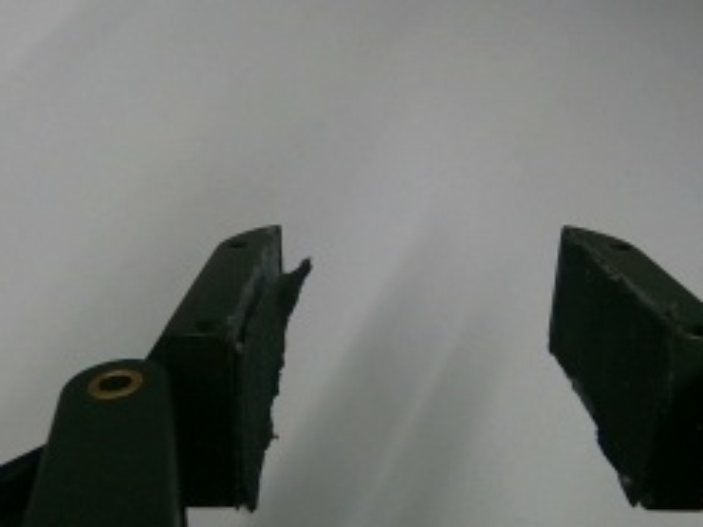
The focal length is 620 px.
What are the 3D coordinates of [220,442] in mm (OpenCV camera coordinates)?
(-15, 20, 71)

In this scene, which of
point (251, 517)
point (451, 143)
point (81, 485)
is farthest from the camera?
point (451, 143)

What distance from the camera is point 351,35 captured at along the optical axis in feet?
0.770

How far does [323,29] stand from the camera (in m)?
0.236

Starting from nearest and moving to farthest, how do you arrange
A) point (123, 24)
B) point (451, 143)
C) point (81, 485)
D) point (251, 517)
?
1. point (81, 485)
2. point (251, 517)
3. point (451, 143)
4. point (123, 24)

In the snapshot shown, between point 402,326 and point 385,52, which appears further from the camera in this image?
point 385,52

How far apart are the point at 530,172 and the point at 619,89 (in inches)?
2.16

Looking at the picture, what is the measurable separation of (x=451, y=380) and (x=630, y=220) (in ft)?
0.274

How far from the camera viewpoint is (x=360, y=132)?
8.46 inches

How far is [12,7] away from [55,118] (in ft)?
0.200

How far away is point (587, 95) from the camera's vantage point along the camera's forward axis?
225 mm

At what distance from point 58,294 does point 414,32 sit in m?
0.158

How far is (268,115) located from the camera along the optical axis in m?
0.217

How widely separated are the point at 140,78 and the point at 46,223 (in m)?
0.064

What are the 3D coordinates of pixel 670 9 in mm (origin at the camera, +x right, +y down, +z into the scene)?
(132, -105, 246)

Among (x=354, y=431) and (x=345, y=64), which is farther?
(x=345, y=64)

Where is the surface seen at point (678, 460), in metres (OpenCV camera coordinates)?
(0.039, 0.023, 0.073)

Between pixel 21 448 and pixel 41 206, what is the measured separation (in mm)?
75

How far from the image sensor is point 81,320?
0.601 ft

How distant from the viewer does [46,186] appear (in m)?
0.203

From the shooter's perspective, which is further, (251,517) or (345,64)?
(345,64)

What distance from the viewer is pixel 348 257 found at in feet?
0.637

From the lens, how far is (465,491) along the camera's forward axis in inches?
6.50
